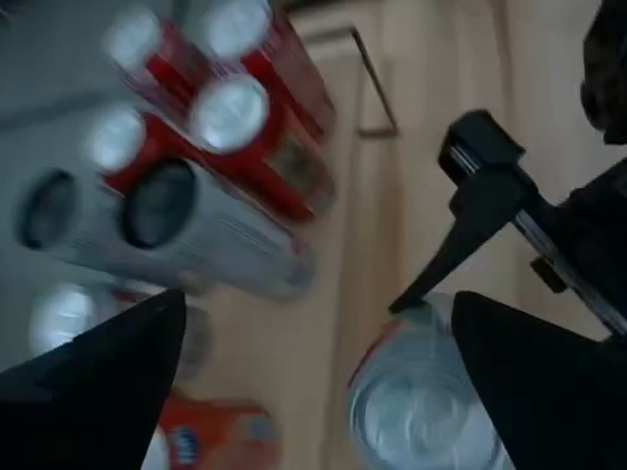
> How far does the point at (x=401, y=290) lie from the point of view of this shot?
455 millimeters
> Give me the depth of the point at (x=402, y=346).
156 millimeters
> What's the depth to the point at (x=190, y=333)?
328 millimeters
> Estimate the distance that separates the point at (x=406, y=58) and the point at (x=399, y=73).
23 millimeters
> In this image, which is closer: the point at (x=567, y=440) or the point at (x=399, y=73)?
The point at (x=567, y=440)
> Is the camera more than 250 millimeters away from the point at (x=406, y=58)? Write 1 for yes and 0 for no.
1
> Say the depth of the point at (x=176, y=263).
231 millimeters
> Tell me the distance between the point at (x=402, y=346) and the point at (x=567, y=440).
84 millimeters
